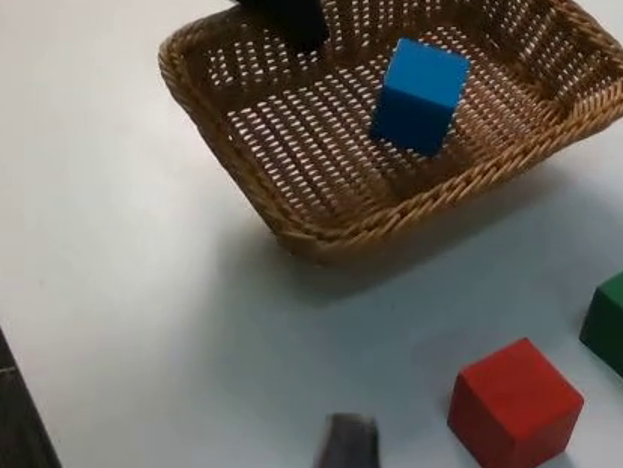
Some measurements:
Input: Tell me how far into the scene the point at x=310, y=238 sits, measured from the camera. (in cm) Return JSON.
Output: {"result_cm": 51.9}
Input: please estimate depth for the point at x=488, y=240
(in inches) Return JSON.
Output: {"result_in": 25.2}
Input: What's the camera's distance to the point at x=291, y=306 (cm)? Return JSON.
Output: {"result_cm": 59.2}
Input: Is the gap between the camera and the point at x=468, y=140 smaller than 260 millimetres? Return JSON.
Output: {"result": false}
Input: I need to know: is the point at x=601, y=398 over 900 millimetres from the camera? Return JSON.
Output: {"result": false}
